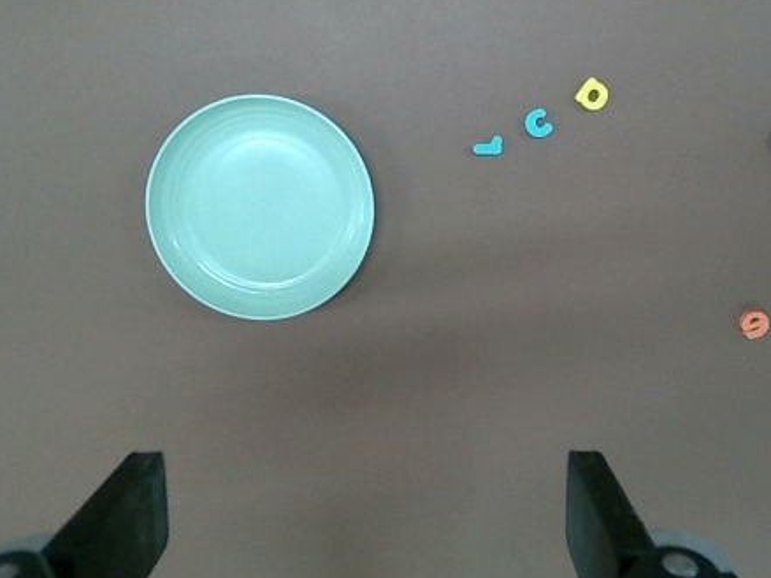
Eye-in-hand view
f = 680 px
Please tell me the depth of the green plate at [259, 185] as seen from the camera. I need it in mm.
606 mm

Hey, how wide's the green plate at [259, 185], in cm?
19.8 cm

